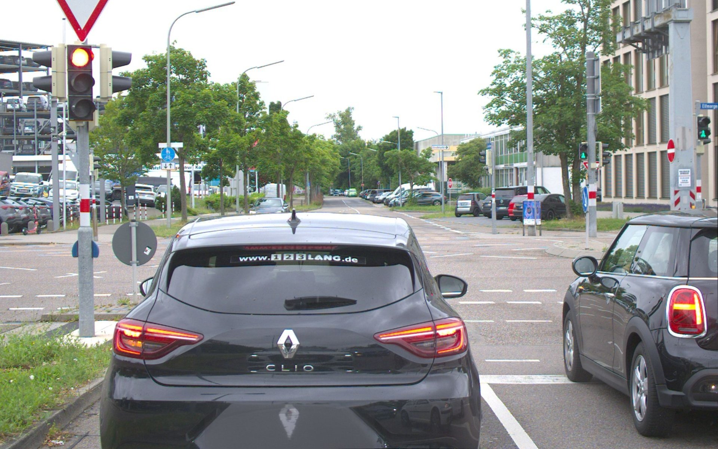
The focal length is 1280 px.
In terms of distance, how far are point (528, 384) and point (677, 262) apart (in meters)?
2.21

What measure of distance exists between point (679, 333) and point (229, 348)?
3169 millimetres

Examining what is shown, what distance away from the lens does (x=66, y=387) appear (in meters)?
9.09

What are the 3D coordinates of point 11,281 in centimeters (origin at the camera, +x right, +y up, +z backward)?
(-616, -108, -2289)

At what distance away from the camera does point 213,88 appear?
183ft

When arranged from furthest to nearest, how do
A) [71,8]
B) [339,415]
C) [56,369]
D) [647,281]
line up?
[71,8] → [56,369] → [647,281] → [339,415]

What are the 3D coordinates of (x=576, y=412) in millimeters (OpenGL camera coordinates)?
(1558, -1359, -9080)

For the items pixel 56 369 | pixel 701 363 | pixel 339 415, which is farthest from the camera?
pixel 56 369

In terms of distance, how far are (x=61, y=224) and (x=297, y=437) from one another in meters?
47.1

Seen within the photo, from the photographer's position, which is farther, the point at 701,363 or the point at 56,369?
the point at 56,369

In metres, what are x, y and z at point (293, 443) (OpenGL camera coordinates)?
(-0.26, -0.92, -5.29)

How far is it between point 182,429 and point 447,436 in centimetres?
111

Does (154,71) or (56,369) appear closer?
(56,369)

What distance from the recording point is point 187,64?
5581 cm

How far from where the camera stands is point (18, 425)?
24.7ft

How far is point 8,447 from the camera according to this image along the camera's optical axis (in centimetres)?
721

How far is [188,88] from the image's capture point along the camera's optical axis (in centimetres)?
5506

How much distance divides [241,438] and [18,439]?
2.62 meters

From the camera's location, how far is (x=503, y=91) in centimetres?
5797

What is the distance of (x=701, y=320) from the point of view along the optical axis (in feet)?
25.3

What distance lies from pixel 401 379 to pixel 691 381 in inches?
116

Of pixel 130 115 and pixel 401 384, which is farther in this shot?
pixel 130 115

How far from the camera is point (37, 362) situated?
10.6 m
